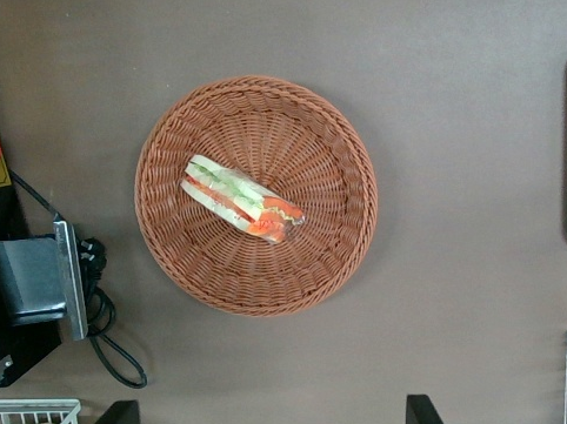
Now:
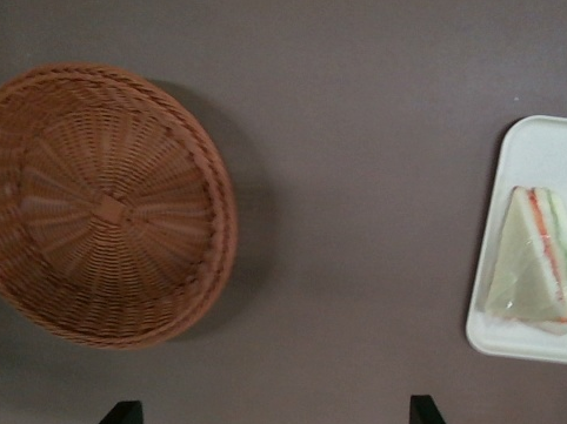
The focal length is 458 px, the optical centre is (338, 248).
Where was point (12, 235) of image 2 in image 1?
[180, 239]
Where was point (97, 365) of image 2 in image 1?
[260, 339]
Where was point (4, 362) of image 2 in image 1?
[180, 355]
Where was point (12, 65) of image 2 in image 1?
[155, 97]
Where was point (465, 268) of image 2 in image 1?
[558, 182]
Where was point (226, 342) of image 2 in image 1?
[369, 292]
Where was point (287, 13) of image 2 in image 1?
[378, 3]
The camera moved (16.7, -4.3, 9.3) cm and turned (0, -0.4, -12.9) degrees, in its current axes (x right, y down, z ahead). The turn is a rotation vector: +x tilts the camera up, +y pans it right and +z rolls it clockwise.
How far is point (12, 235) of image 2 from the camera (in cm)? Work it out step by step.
Same point in image 1: (180, 239)
Lens distortion: small
With the camera's turn undone = (180, 239) rotated by (0, 0.4, 12.9) degrees = (190, 204)
Shift in x = 190 - 12 = 178 px
Pixels from centre = 190 - 338 = -148 px
Depth = (focal length × move right - pixels from centre × move ahead) / shift = (458 × 16.7 - (-148) × 9.3) / 178 = (7648.6 - (-1376.4)) / 178 = 9025 / 178 = 50.7 cm
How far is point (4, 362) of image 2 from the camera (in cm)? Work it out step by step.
Same point in image 1: (180, 355)
Lens distortion: small
With the camera's turn undone = (180, 355) rotated by (0, 0.4, 12.9) degrees = (164, 317)
Shift in x = 164 - 4 = 160 px
Pixels from centre = 164 - 338 = -174 px
Depth = (focal length × move right - pixels from centre × move ahead) / shift = (458 × 16.7 - (-174) × 9.3) / 160 = (7648.6 - (-1618.2)) / 160 = 9266.8 / 160 = 57.9 cm
